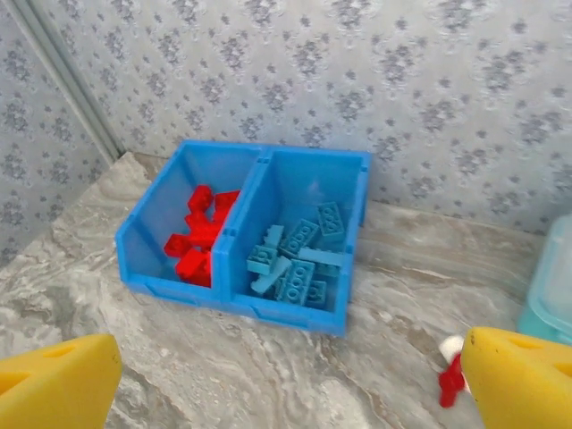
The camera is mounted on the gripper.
Input: What lateral offset separates the plain light blue lego at pixel 261,261 from the gripper's fingertips?
Output: Left by 34mm.
Input: Is the light blue plastic brick at pixel 331,222 left or right of the robot hand?
Output: Right.
Input: How much farther forward along the approach axis is the plain light blue lego at pixel 261,261 than the fingertips?
Output: 323mm.
